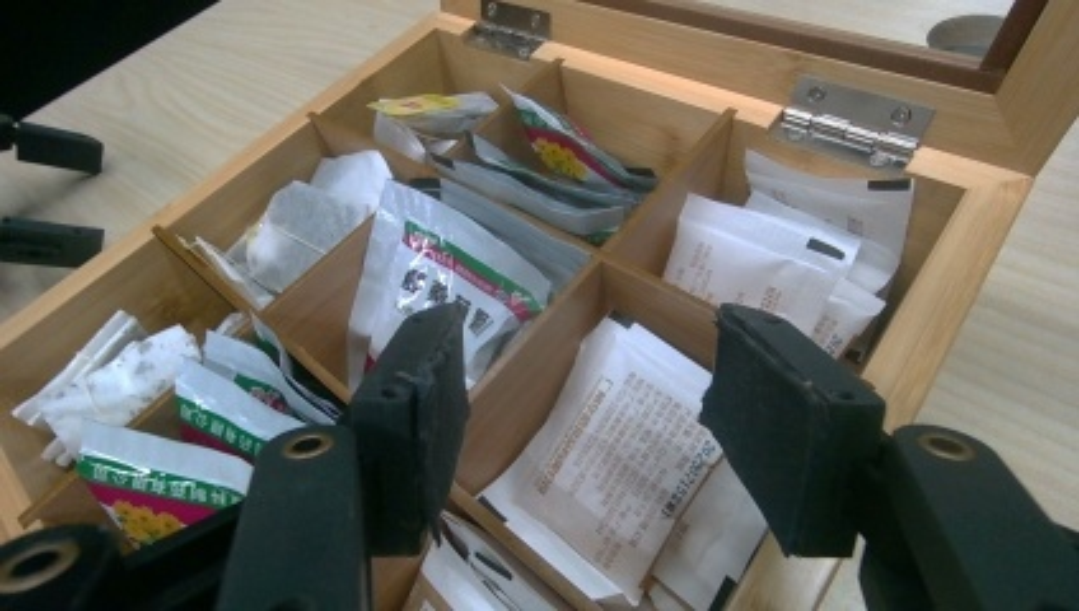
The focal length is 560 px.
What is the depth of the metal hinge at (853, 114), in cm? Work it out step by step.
Physical size ≈ 1.9 cm
Endpoints: (843, 156), (860, 92)
Size in the image = √((860 − 843)² + (156 − 92)²) = 66 px
Depth = focal length × physical size ÷ size in the image = 560 × 1.9 ÷ 66 = 16.1 cm
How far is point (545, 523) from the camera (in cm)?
14.6
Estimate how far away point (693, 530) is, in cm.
13.5
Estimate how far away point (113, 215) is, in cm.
32.9
